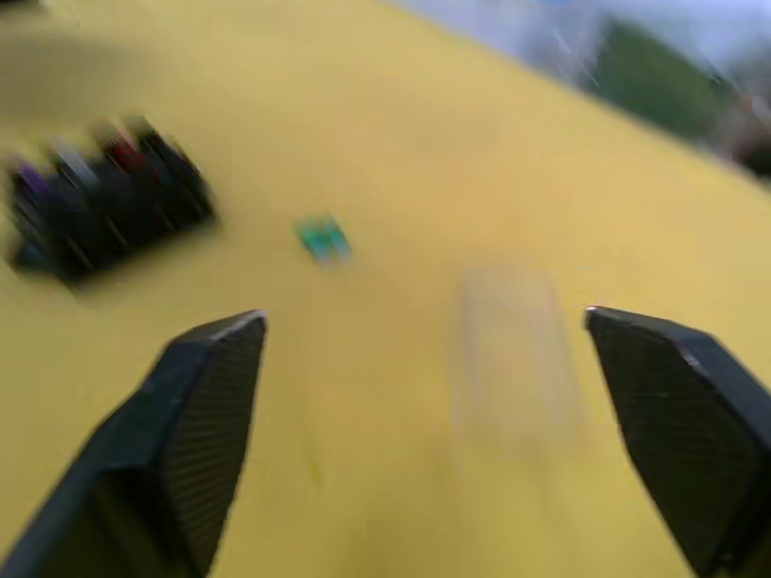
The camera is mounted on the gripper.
The box @ column 107, row 194 has a width of 0.045 m.
Between the green fuse @ column 322, row 237 and the box @ column 107, row 194, the one lying at greater depth is the green fuse.
